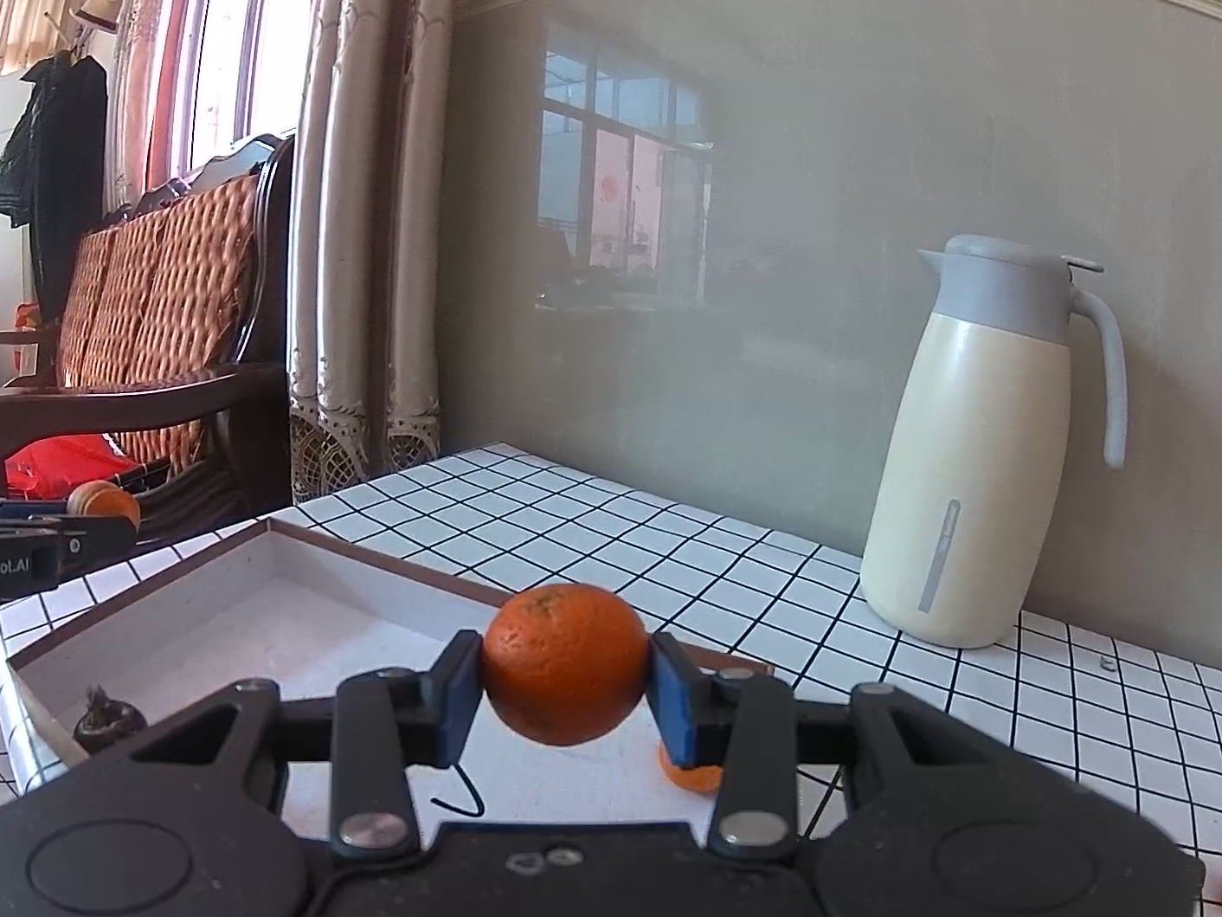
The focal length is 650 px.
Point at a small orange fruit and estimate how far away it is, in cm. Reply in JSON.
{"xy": [564, 656], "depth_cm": 12.1}
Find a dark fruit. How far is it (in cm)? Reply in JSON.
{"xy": [107, 720], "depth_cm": 23.3}
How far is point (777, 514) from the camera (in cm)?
57.5
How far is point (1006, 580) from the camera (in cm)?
35.7
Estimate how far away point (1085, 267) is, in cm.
29.8
